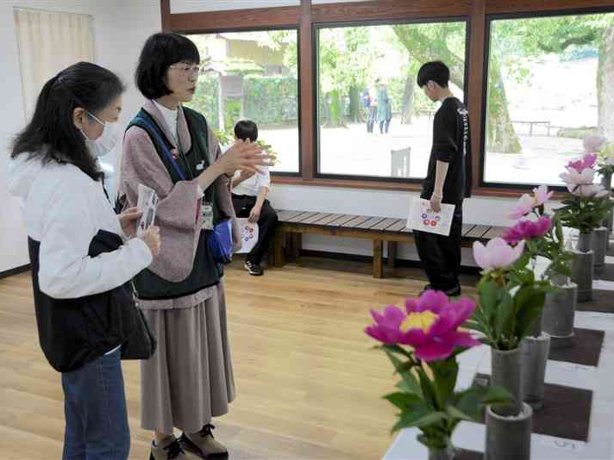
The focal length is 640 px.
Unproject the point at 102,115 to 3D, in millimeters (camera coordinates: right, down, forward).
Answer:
(-518, -291, 1616)

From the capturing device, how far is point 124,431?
5.57ft

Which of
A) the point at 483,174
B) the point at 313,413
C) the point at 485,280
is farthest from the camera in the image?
the point at 483,174

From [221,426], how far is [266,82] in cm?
338

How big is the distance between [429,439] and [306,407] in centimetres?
199

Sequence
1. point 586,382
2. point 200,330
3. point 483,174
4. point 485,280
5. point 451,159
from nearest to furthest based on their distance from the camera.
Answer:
point 485,280
point 586,382
point 200,330
point 451,159
point 483,174

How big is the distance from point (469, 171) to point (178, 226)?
2592mm

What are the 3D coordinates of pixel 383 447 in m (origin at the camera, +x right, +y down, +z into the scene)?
(0.30, 0.85, 2.51)

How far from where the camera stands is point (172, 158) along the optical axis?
2092mm

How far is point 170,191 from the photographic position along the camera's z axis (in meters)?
2.07

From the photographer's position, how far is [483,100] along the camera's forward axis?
458 centimetres

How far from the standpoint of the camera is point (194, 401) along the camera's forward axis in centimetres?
224

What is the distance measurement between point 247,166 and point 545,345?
1110mm

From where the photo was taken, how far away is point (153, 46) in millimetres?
2031

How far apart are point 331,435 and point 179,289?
94cm

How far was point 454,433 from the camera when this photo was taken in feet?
4.02

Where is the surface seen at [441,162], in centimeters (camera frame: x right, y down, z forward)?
(81, -41, 389)

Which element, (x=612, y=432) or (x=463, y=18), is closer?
(x=612, y=432)

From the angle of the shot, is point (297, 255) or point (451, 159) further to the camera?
point (297, 255)

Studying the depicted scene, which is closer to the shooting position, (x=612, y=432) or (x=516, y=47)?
(x=612, y=432)

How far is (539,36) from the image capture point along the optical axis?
4.40m

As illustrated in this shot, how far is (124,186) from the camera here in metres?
2.08

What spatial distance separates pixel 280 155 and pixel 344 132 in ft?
1.99
